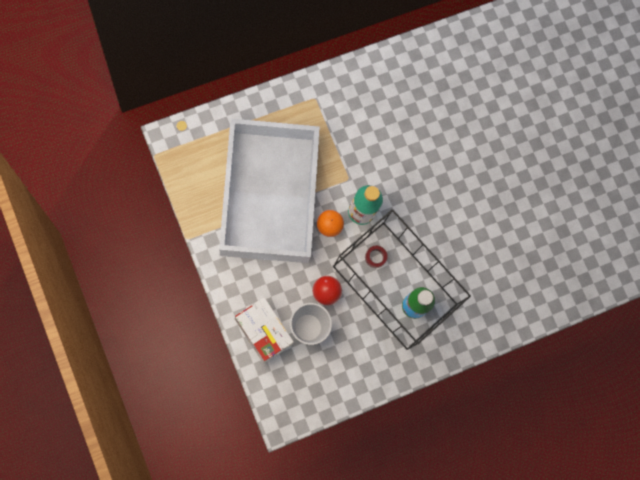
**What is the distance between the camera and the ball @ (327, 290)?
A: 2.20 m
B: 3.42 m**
A

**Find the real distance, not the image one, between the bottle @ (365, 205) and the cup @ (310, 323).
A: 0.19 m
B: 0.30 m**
B

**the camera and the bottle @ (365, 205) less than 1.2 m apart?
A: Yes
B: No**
B

